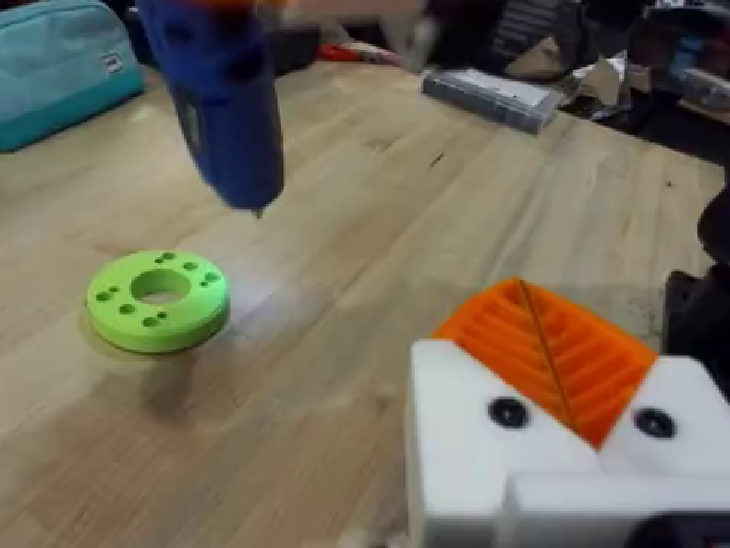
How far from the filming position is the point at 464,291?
0.47 metres

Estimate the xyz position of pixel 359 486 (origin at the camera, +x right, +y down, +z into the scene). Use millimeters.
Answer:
(-3, 118, 307)

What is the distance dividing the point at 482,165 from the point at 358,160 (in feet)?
0.53

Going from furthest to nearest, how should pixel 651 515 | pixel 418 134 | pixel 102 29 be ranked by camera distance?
1. pixel 418 134
2. pixel 102 29
3. pixel 651 515

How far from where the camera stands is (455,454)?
0.10m

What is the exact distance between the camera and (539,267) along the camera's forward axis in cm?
51.6

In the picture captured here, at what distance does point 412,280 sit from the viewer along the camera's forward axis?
46.5 centimetres

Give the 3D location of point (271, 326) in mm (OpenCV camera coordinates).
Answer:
(-66, 37, 394)

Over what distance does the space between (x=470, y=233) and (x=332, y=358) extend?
22.8 centimetres

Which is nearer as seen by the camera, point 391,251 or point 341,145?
point 391,251

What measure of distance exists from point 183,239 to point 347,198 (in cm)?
17.0

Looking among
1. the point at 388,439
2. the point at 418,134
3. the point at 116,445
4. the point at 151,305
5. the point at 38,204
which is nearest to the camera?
the point at 116,445

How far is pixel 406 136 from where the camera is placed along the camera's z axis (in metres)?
0.70

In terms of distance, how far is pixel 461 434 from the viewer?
0.358 ft

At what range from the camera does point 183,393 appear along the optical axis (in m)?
0.34

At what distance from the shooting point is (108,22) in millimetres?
616

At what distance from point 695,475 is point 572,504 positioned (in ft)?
0.10

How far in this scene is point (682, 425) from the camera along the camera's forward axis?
111mm

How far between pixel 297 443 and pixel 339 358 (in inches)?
2.95

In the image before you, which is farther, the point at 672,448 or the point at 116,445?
the point at 116,445

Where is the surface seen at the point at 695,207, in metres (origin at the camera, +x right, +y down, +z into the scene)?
(0.419, -0.084, 0.686)

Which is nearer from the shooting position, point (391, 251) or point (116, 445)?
point (116, 445)

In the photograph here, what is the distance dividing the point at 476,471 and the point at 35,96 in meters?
0.57
